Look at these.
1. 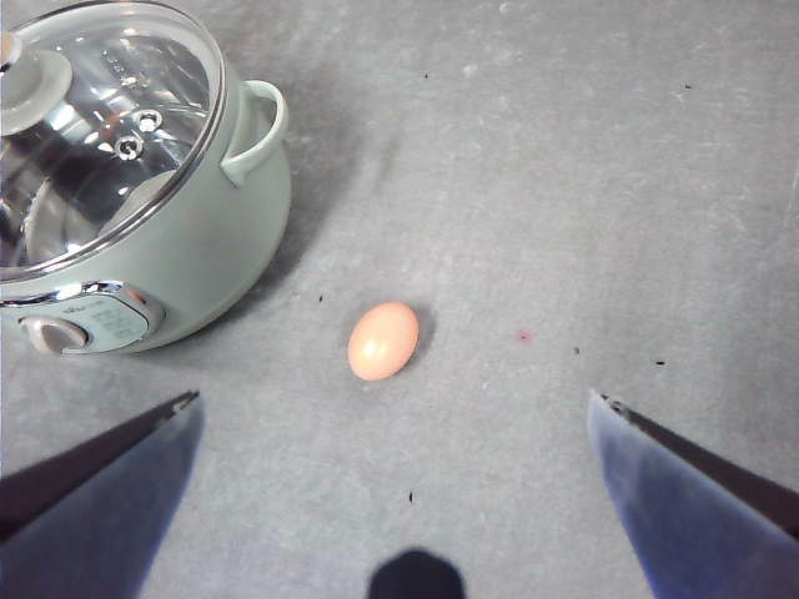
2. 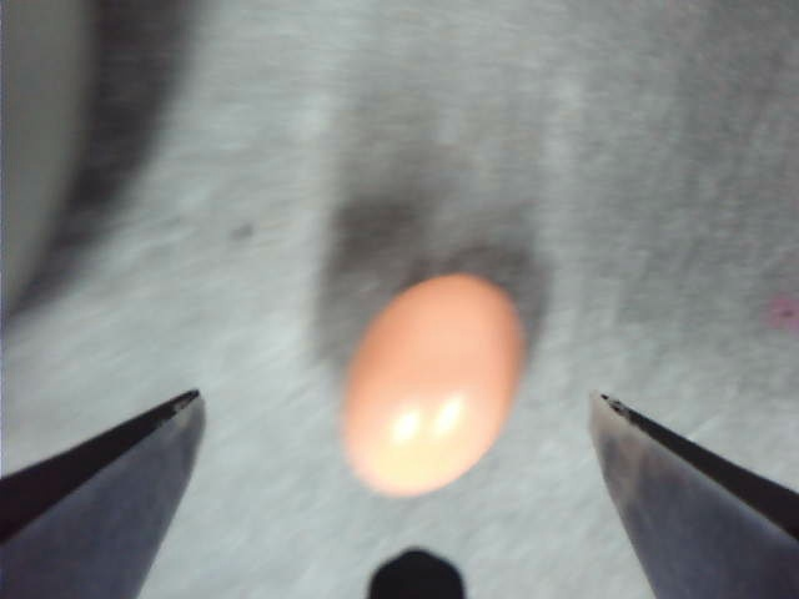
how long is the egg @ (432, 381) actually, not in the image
6.0 cm

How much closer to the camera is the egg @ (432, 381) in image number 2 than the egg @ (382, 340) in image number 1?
24.0 cm

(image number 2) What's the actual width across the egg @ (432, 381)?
4.2 cm

